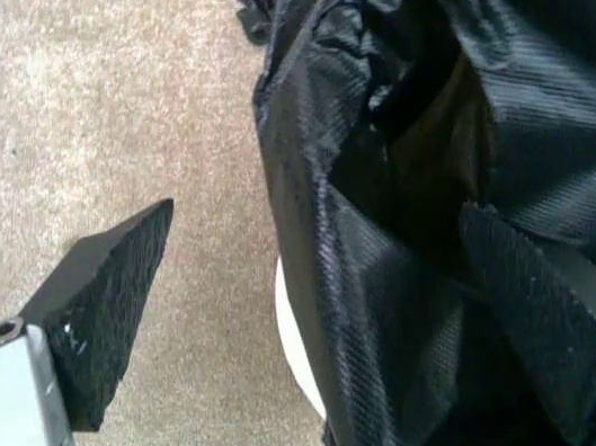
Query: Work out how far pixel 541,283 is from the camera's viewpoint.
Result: 0.091 meters
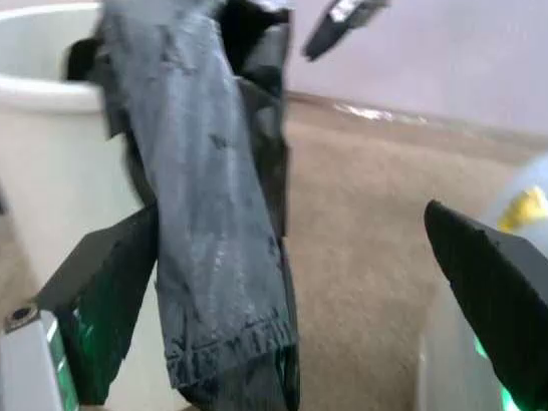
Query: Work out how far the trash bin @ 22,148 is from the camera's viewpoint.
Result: 0.193 meters
